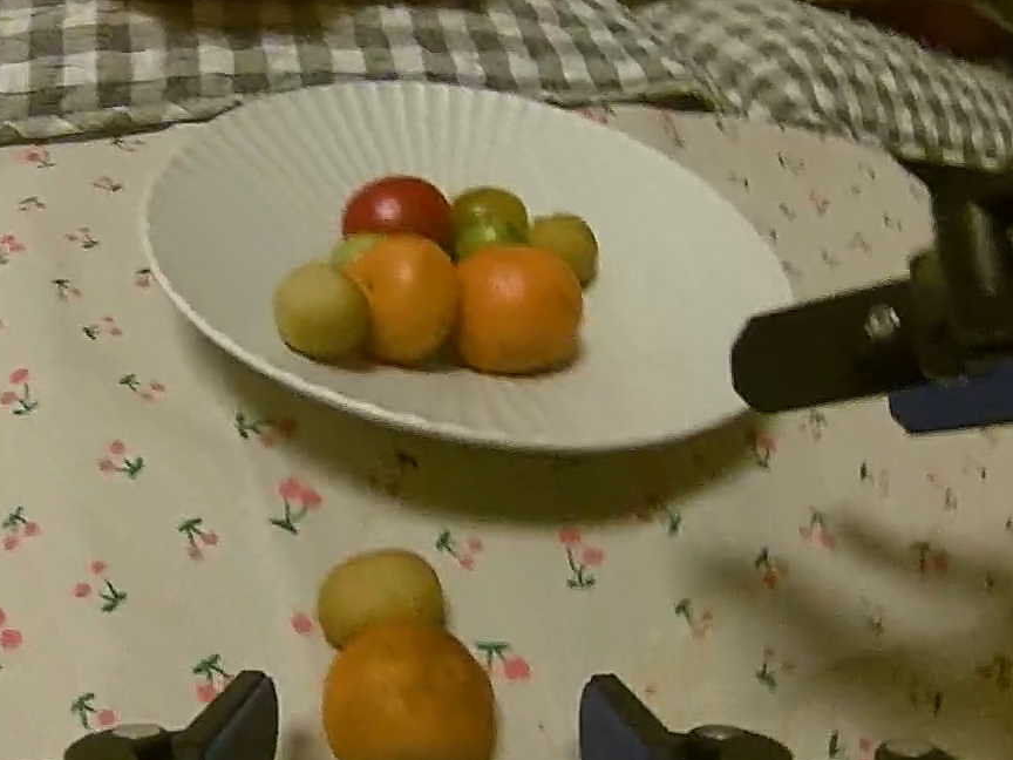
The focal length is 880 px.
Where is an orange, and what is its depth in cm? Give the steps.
Location: (405, 694)
Edges: (323, 709), (494, 709)
Span in the image = 494 - 323 = 171 px
Real span ~ 3.5 cm
Distance from the camera = focal length * real span / span in the image = 880 * 3.5 / 171 = 18.0 cm
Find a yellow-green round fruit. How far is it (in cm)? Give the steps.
Location: (320, 309)
Edges: (321, 263), (321, 360)
Span in the image = 360 - 263 = 97 px
Real span ~ 2.5 cm
Distance from the camera = focal length * real span / span in the image = 880 * 2.5 / 97 = 22.7 cm
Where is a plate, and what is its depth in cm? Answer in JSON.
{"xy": [249, 203], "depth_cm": 28.3}
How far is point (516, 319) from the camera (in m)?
0.246
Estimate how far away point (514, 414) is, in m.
0.229
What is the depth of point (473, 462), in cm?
25.1
